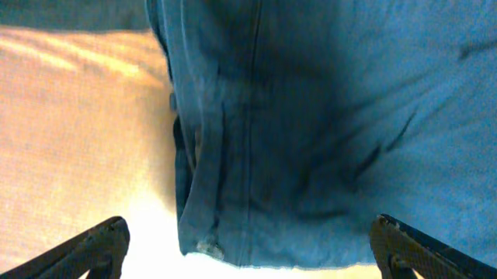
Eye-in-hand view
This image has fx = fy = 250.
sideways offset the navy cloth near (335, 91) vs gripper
6.5 cm right
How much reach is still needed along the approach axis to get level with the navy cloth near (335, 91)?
About 11.6 cm
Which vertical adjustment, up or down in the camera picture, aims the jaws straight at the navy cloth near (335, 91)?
Up
